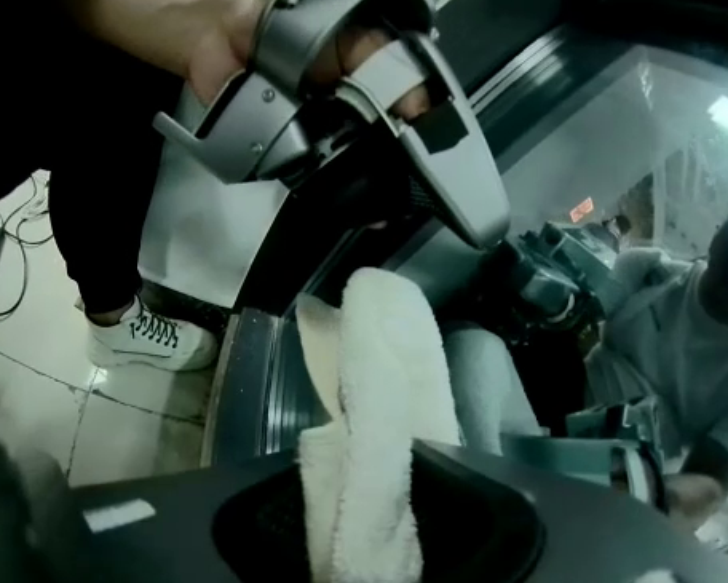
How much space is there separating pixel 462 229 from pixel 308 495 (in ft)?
0.44

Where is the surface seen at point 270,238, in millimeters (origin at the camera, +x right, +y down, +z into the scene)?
(-133, -76, 336)

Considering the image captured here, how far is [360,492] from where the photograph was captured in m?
0.07

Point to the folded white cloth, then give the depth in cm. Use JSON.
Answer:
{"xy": [382, 390], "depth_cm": 9.0}

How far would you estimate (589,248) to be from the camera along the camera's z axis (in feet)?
0.62

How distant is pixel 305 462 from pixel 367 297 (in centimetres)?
7.0

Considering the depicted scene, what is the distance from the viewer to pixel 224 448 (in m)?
0.23

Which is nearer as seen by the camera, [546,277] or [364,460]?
[364,460]

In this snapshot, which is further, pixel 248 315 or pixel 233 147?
pixel 248 315

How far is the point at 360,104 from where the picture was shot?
0.282 ft

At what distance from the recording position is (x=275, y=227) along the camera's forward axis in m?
0.33

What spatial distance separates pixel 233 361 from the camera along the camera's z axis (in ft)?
1.00

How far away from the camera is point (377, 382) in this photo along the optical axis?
3.59 inches

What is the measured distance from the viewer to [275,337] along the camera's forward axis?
36.9 centimetres

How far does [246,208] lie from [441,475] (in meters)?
0.36

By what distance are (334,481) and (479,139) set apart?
141 mm

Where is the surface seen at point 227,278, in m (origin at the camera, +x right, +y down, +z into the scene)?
(-0.225, -0.024, 0.377)
